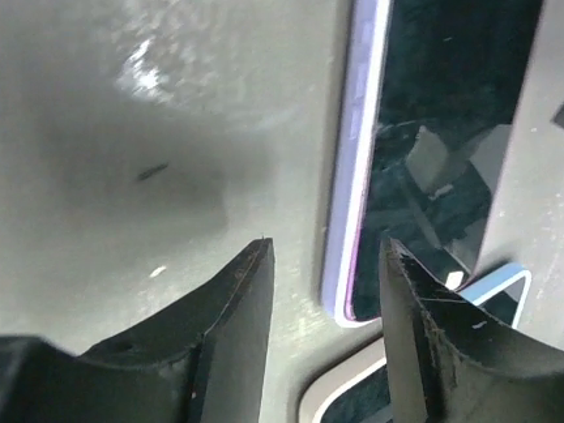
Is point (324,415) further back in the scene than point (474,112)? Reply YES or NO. YES.
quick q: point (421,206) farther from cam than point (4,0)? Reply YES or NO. YES.
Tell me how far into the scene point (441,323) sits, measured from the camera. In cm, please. I'd say 8 centimeters.
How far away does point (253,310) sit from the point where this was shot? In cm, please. Around 11 centimeters.
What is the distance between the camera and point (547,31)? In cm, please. About 22 centimeters.
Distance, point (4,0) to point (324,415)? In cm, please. 19 centimeters
